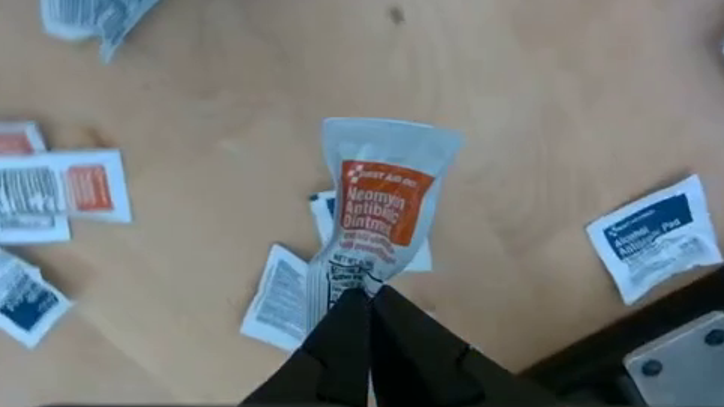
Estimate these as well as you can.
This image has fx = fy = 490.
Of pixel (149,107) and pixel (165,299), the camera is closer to pixel (149,107).
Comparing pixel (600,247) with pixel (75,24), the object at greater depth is pixel (600,247).
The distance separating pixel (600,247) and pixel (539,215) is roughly 3.6 cm.
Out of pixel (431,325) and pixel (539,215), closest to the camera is pixel (431,325).
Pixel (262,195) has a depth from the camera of 21.1 cm.
